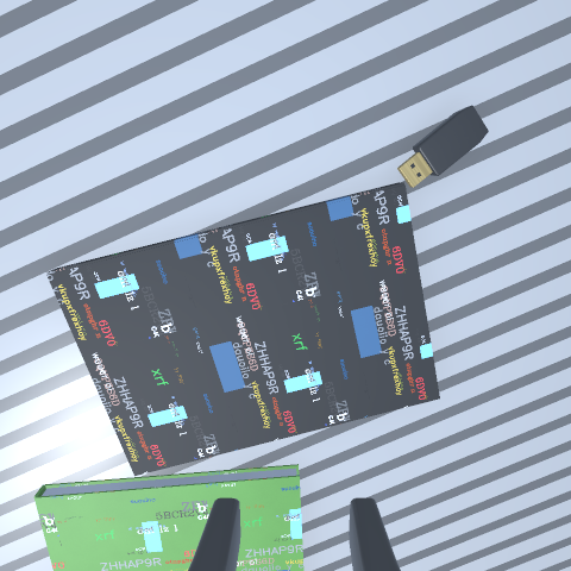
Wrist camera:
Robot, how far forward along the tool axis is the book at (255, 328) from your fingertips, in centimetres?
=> 10.9 cm
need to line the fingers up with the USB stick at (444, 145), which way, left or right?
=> right
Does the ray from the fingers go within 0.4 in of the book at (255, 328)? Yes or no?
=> no
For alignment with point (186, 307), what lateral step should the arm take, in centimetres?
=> left: 5.5 cm
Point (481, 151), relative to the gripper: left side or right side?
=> right
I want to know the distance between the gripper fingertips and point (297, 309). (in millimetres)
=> 112 mm
